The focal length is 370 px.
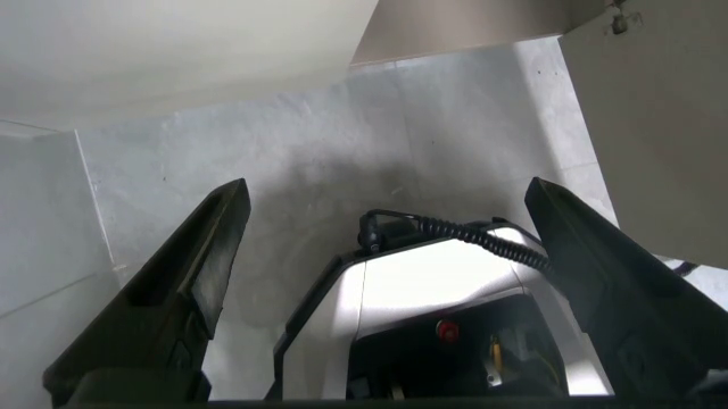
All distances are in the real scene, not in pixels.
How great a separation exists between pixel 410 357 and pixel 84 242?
51.7 cm

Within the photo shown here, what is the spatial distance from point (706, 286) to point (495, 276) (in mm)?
708

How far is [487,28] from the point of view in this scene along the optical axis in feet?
1.879

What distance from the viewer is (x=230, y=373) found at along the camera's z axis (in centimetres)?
67.6

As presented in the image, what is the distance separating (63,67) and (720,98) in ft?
2.214

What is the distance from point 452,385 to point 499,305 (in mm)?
126

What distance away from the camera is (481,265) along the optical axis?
48.5 cm

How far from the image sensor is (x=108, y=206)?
61.9 cm

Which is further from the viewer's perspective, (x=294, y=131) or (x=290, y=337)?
(x=294, y=131)

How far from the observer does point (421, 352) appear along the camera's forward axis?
1.603 feet

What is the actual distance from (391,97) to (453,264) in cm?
35.6

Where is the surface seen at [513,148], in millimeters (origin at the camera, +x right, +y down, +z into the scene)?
(303, -123, 736)

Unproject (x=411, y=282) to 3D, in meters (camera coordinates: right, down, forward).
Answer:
(0.063, 0.092, 0.472)

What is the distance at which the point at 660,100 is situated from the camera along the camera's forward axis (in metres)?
0.509

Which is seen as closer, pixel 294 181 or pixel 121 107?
pixel 121 107

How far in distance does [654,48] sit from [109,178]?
835 mm

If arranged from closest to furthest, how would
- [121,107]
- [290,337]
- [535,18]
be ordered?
[121,107], [290,337], [535,18]

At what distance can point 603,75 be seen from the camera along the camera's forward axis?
1.885 ft

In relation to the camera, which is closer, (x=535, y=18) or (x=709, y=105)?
(x=709, y=105)

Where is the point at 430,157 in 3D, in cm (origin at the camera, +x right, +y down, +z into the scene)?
(13.2, -10.1, 71.2)

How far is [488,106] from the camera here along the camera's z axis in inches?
28.41

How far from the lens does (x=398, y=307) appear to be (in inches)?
18.69

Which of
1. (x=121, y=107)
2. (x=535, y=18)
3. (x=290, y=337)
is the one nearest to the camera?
(x=121, y=107)
